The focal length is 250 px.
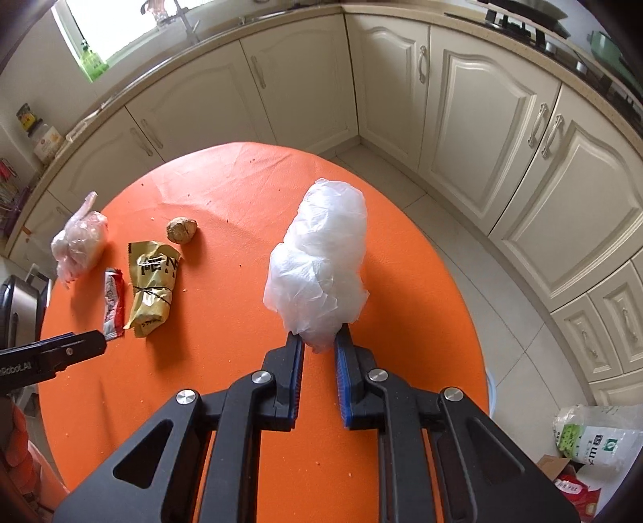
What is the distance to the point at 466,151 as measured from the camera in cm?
66.7

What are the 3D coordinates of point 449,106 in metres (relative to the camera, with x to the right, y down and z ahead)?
(0.433, -0.515, 0.600)

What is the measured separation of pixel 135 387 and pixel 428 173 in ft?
3.655

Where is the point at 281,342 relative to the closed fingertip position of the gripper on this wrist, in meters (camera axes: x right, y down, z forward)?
(-0.023, 0.011, 0.017)

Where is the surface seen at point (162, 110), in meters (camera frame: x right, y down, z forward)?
(-0.514, -0.516, 0.591)

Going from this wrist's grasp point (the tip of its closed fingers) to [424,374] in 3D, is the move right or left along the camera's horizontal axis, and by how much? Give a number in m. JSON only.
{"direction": "right", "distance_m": 0.060}

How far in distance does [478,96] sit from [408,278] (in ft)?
2.356

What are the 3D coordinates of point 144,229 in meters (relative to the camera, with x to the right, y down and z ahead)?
(-0.188, -0.039, 0.222)

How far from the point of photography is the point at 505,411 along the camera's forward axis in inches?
22.93

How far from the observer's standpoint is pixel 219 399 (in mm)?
71

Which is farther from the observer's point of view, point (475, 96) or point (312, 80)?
point (312, 80)

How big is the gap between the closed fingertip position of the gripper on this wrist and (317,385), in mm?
33

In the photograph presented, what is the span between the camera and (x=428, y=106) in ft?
2.218

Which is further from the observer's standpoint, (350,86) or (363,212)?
(350,86)

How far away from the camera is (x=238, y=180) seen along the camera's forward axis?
22.1 cm

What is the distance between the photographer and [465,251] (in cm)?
88.5

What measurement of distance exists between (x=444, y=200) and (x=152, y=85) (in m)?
1.204

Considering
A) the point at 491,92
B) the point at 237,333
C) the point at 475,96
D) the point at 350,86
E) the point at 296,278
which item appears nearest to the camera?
the point at 296,278

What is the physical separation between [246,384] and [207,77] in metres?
0.914

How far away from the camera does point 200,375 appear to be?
0.144 metres

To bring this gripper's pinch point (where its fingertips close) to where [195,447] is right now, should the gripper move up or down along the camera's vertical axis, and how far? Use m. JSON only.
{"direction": "down", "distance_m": 0.018}

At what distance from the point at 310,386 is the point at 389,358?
0.048 metres

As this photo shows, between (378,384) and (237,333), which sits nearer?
(378,384)

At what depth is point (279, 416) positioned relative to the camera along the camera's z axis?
66mm

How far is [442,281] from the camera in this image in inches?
5.67

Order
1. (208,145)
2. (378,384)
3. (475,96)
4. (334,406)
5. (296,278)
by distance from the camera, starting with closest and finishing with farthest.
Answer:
1. (378,384)
2. (296,278)
3. (334,406)
4. (475,96)
5. (208,145)

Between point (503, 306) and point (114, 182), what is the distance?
5.107 feet
